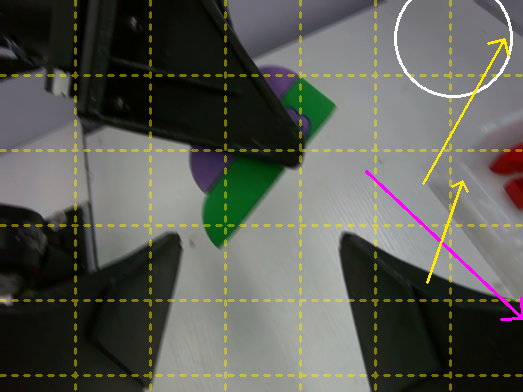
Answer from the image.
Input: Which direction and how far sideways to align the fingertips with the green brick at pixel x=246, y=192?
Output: 6 mm left
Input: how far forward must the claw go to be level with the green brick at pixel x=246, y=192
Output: 12 mm
